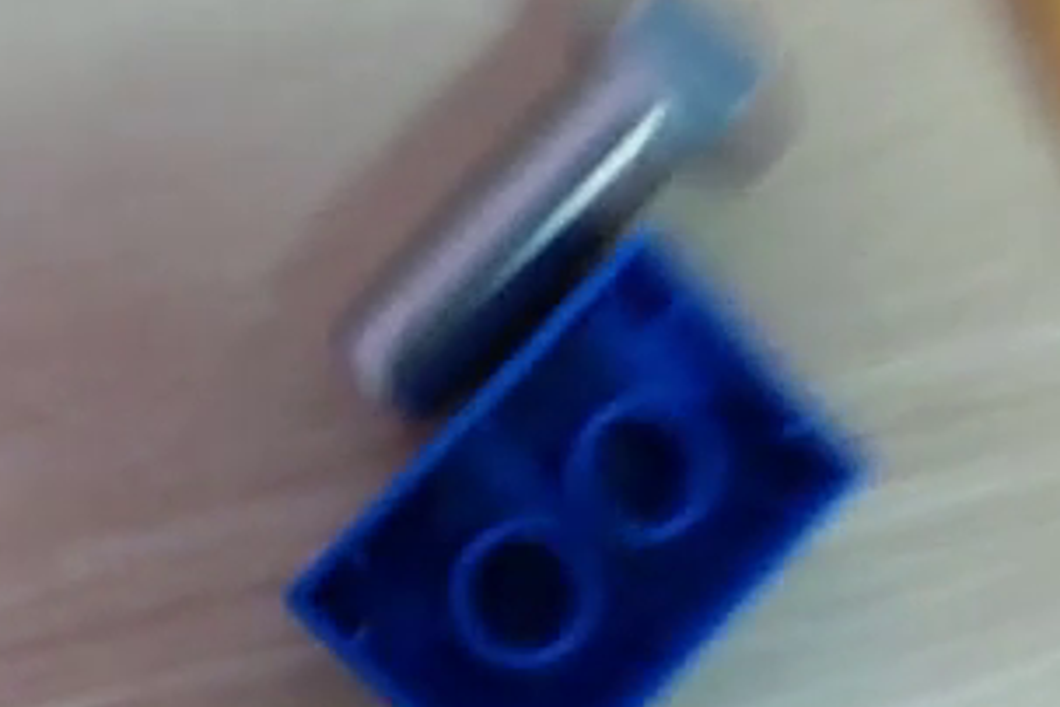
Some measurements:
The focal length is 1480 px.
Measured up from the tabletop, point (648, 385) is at 1.9 cm.
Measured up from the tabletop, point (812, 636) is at 0.0 cm.
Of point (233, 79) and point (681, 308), point (681, 308) is higher.
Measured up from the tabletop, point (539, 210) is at 1.6 cm.
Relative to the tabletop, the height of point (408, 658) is 1.9 cm.
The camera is 15.5 cm above the tabletop.
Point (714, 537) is 1.8 cm above the tabletop.
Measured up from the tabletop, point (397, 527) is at 1.9 cm.
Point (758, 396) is 2.1 cm above the tabletop.
